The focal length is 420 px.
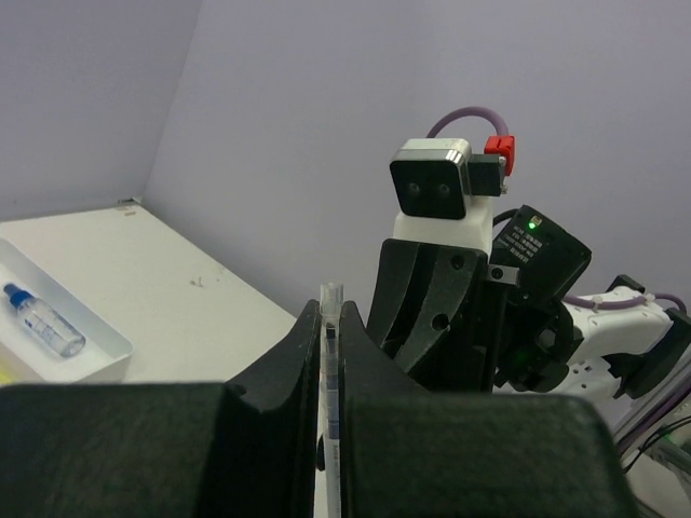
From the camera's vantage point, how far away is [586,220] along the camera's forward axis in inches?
25.59

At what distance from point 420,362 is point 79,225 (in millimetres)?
758

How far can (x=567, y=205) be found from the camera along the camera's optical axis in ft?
2.149

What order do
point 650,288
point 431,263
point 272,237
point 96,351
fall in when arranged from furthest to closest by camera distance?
point 272,237
point 650,288
point 96,351
point 431,263

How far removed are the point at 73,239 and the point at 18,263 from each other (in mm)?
140

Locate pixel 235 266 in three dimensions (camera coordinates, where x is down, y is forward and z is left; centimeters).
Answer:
(0.8, 89.8, 24.8)

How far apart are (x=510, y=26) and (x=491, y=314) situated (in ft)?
1.908

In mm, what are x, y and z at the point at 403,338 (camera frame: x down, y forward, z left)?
(38, 211, -26)

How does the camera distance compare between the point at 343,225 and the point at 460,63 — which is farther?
the point at 343,225

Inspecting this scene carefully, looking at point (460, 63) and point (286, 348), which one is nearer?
point (286, 348)

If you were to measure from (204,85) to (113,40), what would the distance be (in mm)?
181

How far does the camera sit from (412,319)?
0.219 metres

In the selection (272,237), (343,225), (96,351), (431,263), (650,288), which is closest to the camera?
(431,263)

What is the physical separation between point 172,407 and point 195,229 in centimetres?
94.5

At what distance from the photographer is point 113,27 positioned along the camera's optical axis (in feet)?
2.196

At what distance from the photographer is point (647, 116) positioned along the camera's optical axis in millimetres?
592

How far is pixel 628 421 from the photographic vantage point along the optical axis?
0.656 meters

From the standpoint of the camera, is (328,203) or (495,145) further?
(328,203)

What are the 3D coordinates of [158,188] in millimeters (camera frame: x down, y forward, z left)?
(-164, 929, 431)

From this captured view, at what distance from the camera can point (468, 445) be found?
1.21 inches

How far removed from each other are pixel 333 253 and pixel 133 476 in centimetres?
78.6

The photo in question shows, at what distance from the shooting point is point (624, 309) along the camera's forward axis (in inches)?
17.04

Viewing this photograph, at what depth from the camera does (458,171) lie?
216 millimetres
